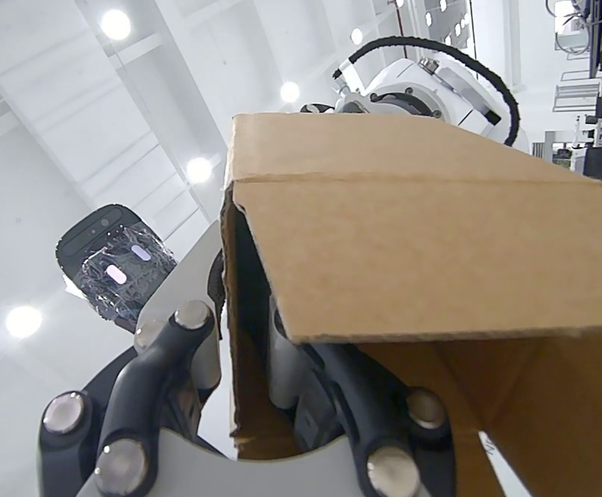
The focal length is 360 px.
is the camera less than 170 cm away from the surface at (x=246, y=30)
No.
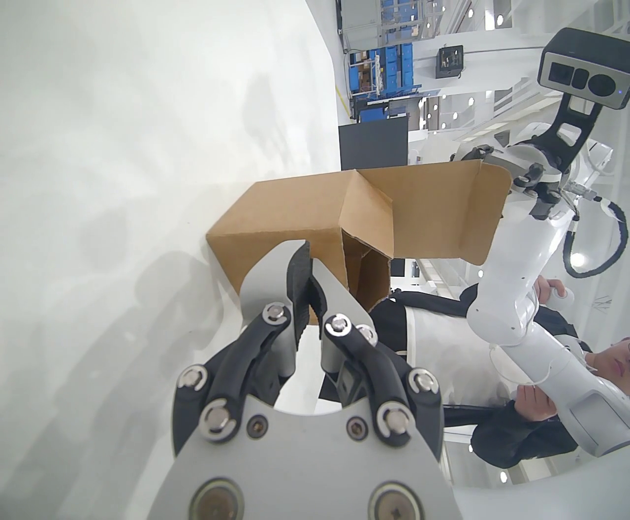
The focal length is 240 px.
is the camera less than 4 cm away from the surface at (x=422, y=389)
No.
